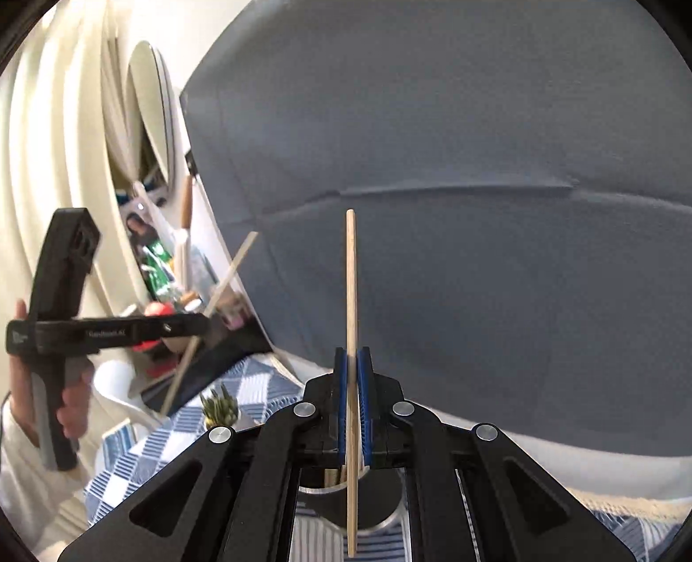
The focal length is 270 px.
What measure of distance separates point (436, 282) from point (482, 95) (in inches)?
6.72

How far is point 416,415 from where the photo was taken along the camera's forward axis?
0.075 metres

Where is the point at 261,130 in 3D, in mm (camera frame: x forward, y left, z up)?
(297, 108, 192)

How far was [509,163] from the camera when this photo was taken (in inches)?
5.99

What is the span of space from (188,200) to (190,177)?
52 millimetres

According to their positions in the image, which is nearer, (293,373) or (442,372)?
(442,372)

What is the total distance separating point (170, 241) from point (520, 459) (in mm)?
1146

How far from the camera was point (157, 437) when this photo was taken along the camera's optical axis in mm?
405

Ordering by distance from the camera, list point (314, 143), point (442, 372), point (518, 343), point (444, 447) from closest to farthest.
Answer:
1. point (444, 447)
2. point (518, 343)
3. point (314, 143)
4. point (442, 372)

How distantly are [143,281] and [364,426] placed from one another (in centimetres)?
119.9

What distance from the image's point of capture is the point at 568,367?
18.2cm

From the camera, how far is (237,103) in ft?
0.975

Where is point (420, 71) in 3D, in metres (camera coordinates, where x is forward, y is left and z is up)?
(0.154, -0.056, 0.159)

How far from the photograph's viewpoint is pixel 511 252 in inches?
7.20

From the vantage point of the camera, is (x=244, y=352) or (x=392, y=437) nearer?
(x=392, y=437)

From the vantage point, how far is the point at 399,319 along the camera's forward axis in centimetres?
30.6

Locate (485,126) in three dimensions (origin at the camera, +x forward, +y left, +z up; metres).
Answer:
(0.150, -0.097, 0.109)

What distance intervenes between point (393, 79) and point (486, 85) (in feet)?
0.246

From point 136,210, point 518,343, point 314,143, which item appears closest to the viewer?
point 518,343

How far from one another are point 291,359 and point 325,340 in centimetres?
19.2

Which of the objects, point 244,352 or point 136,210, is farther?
point 136,210

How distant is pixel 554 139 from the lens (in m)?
0.121

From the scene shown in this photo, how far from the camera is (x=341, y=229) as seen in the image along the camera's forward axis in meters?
0.294
